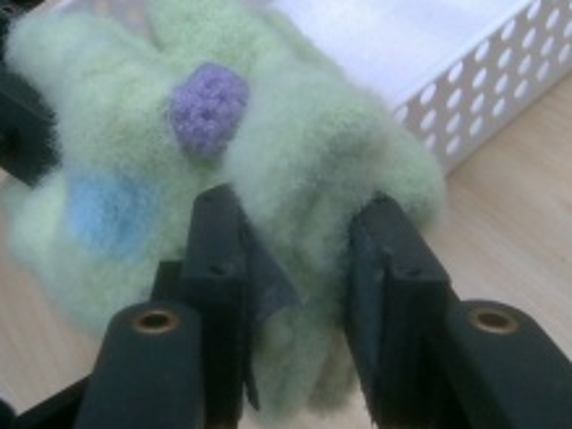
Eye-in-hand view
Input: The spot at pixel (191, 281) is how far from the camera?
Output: About 7.3 centimeters
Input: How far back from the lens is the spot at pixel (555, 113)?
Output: About 28.9 centimeters
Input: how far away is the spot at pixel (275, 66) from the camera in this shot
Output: About 10.6 centimeters
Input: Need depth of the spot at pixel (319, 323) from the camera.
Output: About 9.5 centimeters
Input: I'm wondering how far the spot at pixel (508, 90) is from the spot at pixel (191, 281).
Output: About 23.1 centimeters
